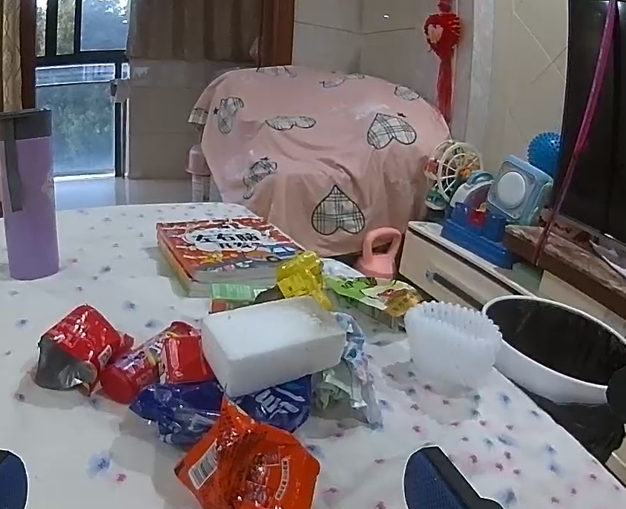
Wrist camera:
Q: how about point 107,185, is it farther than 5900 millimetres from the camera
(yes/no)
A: No
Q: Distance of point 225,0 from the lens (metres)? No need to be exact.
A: 3.24 metres
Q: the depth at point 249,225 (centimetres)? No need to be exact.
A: 63 centimetres
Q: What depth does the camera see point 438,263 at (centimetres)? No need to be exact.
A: 153 centimetres
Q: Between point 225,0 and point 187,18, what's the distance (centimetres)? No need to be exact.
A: 34 centimetres
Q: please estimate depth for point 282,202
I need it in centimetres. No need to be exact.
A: 160 centimetres
